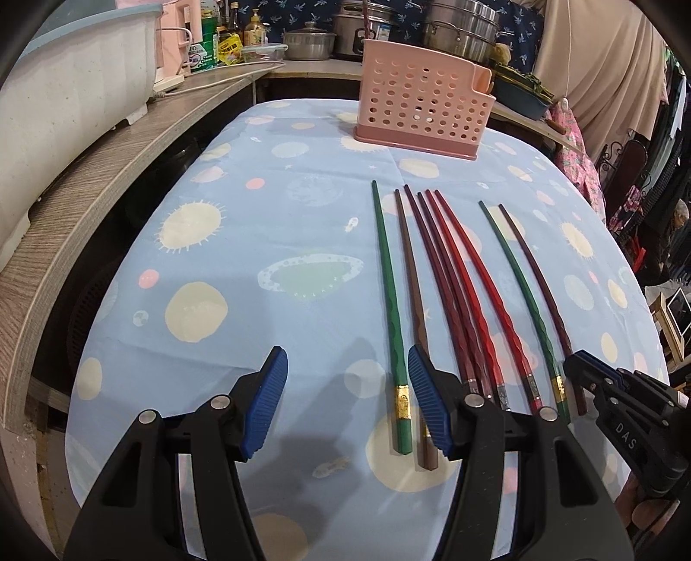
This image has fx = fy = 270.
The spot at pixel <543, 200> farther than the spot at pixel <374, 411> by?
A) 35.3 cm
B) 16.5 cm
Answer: B
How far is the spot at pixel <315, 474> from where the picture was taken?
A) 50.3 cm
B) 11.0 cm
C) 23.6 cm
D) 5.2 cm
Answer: B
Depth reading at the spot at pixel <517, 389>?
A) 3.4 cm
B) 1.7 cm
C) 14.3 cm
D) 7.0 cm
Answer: C
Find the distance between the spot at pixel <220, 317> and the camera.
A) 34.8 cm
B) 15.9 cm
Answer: B
